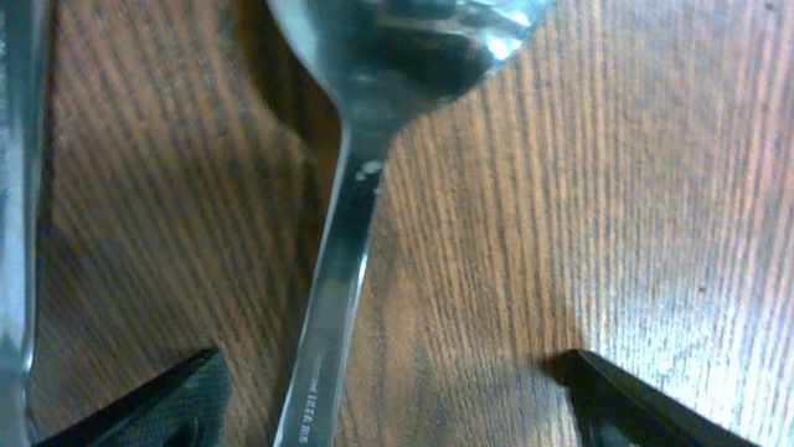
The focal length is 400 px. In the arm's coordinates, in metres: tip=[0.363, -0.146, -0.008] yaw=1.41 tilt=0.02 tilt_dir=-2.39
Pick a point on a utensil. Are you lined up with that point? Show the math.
Utensil: pixel (22, 55)
Spot straight below the gripper: (392, 365)
Offset right in the picture ≈ -0.063 m
Offset up in the picture ≈ 0.069 m
Picture right, in the arm's axes = (cos(yaw), sin(yaw)) = (cos(1.41), sin(1.41)) = (0.160, 0.987)
Picture up, in the arm's axes = (-sin(yaw), cos(yaw)) = (-0.987, 0.160)
Move = offset right * picture right + offset up * picture up = -0.063 * (0.160, 0.987) + 0.069 * (-0.987, 0.160) = (-0.078, -0.051) m
Target = tip + move = (0.363, -0.146) + (-0.078, -0.051) = (0.285, -0.197) m
Distance to move = sqrt((-0.078)^2 + (-0.051)^2) = 0.093 m
Lined up (within 0.02 m)? 0.093 >= 0.02, so no
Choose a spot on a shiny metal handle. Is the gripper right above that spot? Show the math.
Shiny metal handle: pixel (310, 411)
Spot straight below the gripper: (392, 365)
Offset right in the picture ≈ -0.019 m
Offset up in the picture ≈ -0.011 m
Picture right, in the arm's axes = (cos(yaw), sin(yaw)) = (cos(1.41), sin(1.41)) = (0.160, 0.987)
Picture up, in the arm's axes = (-sin(yaw), cos(yaw)) = (-0.987, 0.160)
Move = offset right * picture right + offset up * picture up = -0.019 * (0.160, 0.987) + (-0.011) * (-0.987, 0.160) = (0.008, -0.021) m
Target = tip + move = (0.363, -0.146) + (0.008, -0.021) = (0.371, -0.167) m
Distance to move = sqrt(0.008^2 + (-0.021)^2) = 0.022 m
Lined up (within 0.02 m)? 0.022 >= 0.02, so no
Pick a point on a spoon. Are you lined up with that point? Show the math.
Spoon: pixel (395, 55)
Spot straight below the gripper: (392, 365)
Offset right in the picture ≈ 0.001 m
Offset up in the picture ≈ 0.069 m
Picture right, in the arm's axes = (cos(yaw), sin(yaw)) = (cos(1.41), sin(1.41)) = (0.160, 0.987)
Picture up, in the arm's axes = (-sin(yaw), cos(yaw)) = (-0.987, 0.160)
Move = offset right * picture right + offset up * picture up = 0.001 * (0.160, 0.987) + 0.069 * (-0.987, 0.160) = (-0.068, 0.012) m
Target = tip + move = (0.363, -0.146) + (-0.068, 0.012) = (0.295, -0.134) m
Distance to move = sqrt((-0.068)^2 + 0.012^2) = 0.069 m
Lined up (within 0.02 m)? 0.069 >= 0.02, so no
